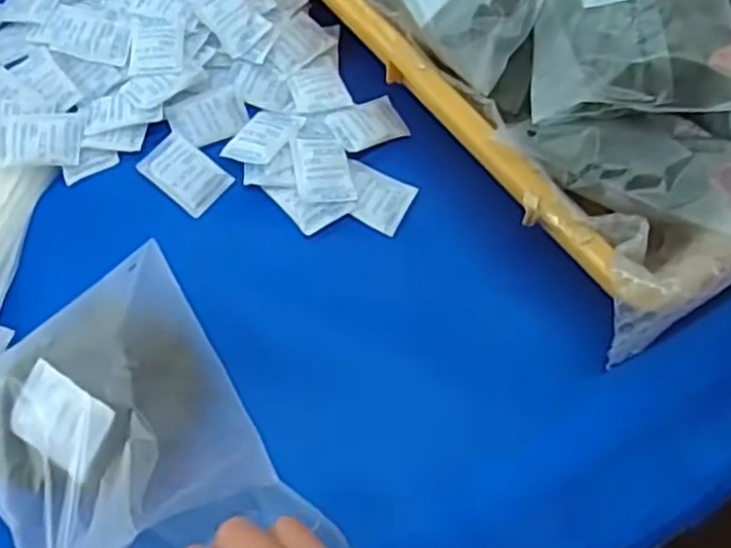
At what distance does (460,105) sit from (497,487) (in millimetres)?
193

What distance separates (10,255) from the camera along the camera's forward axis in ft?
1.240

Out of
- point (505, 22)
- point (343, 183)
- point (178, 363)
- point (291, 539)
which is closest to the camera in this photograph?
point (291, 539)

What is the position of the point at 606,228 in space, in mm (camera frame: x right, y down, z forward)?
(115, -22, 346)

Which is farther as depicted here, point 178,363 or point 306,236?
point 306,236

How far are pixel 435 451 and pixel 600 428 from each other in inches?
3.17

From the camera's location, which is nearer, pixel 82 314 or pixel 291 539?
pixel 291 539

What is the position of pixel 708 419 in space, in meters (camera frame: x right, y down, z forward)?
(0.165, 0.070, 0.356)

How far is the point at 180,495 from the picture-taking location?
0.281 metres

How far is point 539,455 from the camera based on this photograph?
13.90 inches

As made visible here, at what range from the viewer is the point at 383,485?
1.162ft

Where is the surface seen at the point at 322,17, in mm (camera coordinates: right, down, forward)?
(-29, -170, 459)

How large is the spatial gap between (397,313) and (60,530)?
187 mm

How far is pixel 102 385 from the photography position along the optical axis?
299mm

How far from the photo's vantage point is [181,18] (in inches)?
17.03

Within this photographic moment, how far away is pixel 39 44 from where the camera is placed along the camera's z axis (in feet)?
1.405

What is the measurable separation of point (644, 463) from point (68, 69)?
0.390m

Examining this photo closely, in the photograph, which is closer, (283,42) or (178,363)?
(178,363)

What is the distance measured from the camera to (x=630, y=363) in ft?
1.198

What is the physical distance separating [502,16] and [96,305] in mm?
246

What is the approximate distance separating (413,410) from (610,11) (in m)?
0.223

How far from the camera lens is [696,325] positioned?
1.236 ft

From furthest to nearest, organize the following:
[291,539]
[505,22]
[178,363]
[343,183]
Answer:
[343,183] → [505,22] → [178,363] → [291,539]
